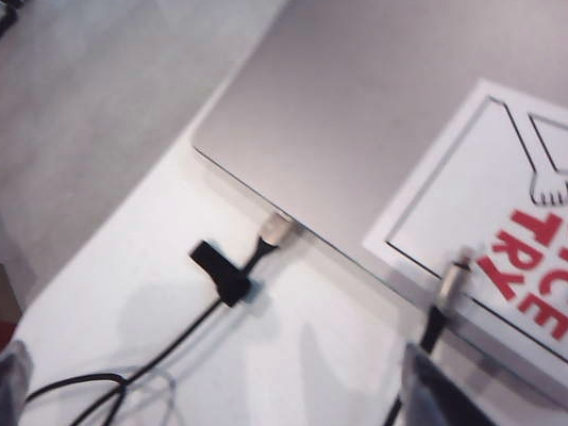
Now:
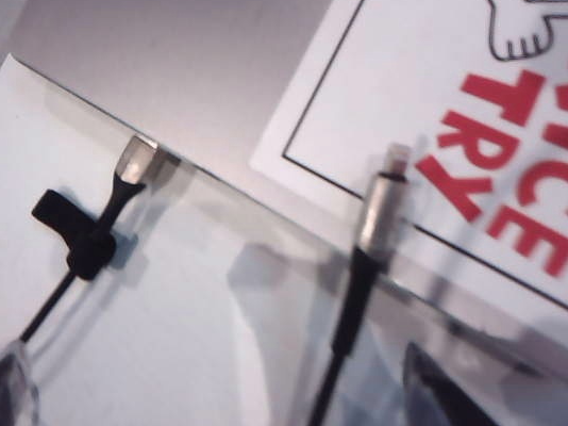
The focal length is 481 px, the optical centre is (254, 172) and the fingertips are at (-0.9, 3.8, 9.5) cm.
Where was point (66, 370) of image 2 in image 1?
[200, 370]
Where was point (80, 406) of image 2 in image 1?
[207, 398]
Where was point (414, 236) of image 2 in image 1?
[471, 305]
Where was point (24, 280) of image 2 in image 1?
[174, 303]
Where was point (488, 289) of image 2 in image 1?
[516, 343]
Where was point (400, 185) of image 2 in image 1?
[466, 272]
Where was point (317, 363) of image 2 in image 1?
[392, 386]
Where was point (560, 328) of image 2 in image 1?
[557, 371]
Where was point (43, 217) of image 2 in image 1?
[197, 259]
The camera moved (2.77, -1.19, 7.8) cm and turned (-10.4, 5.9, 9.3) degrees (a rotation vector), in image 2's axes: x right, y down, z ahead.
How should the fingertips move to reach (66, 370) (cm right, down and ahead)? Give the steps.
In image 1: (200, 370)
Lens distortion: small
Without the rotation = (200, 370) rotated by (10.4, -5.9, -9.3) degrees = (178, 286)
Shift in x = 178 - 66 = 112 px
Pixels from centre = 178 - 254 = -76 px
Depth = (focal length * move right - pixels from centre * move ahead) / shift = (481 * 2.77 - (-76) * 7.8) / 112 = (1332.37 - (-592.8)) / 112 = 1925.17 / 112 = 17.2 cm
Right of the camera ~ -6.6 cm
Down from the camera ~ 6.9 cm
Offset = (right, down, depth) - fingertips = (-6.6, 6.9, 17.2) - (-0.9, 3.8, 9.5) = (-5.7, 3.1, 7.7) cm
Would the fingertips close on that exact spot? no
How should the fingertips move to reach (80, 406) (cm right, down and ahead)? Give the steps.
In image 1: (207, 398)
Lens distortion: small
Without the rotation = (207, 398) rotated by (10.4, -5.9, -9.3) degrees = (190, 309)
Shift in x = 190 - 80 = 110 px
Pixels from centre = 190 - 254 = -64 px
Depth = (focal length * move right - pixels from centre * move ahead) / shift = (481 * 2.77 - (-64) * 7.8) / 110 = (1332.37 - (-499.2)) / 110 = 1831.57 / 110 = 16.7 cm
Right of the camera = (x - centre x) * depth / focal length = (80 - 254) * 16.7 / 481 = -6.0 cm
Down from the camera = (y - centre y) * depth / focal length = (406 - 172) * 16.7 / 481 = 8.1 cm
Offset = (right, down, depth) - fingertips = (-6.0, 8.1, 16.7) - (-0.9, 3.8, 9.5) = (-5.1, 4.3, 7.2) cm
Would the fingertips close on that exact spot? no
